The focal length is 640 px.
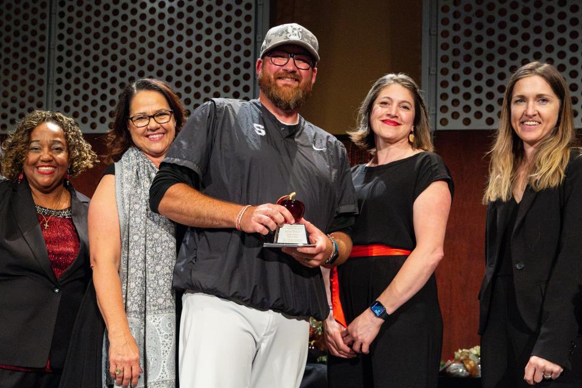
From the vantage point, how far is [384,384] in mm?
2336

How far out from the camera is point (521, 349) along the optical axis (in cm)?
219

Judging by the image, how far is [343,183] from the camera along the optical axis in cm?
237

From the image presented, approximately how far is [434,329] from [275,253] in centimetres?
77

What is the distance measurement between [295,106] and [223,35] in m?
2.59

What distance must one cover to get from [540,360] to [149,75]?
11.5 ft

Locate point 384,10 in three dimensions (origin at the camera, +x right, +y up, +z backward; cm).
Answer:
(65, 128, -442)

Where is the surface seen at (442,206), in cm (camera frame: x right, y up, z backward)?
(58, -5, -244)

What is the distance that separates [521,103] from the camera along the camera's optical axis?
2369mm

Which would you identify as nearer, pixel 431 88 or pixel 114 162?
pixel 114 162

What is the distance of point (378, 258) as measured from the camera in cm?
246

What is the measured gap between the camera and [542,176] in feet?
7.34

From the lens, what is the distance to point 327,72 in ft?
14.7

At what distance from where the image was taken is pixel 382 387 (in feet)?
7.66

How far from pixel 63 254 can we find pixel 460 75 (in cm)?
281

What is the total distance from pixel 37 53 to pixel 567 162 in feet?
13.3

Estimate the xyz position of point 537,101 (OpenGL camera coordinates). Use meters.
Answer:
(0.90, 0.34, -2.34)

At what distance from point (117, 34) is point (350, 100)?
1.84m

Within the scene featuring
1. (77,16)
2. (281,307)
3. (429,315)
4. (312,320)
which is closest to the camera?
(281,307)

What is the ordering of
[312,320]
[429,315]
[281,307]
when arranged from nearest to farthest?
[281,307], [429,315], [312,320]

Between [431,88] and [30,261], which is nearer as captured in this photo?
[30,261]

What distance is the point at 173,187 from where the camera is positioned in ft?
6.66

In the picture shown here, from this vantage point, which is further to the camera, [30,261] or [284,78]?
[30,261]
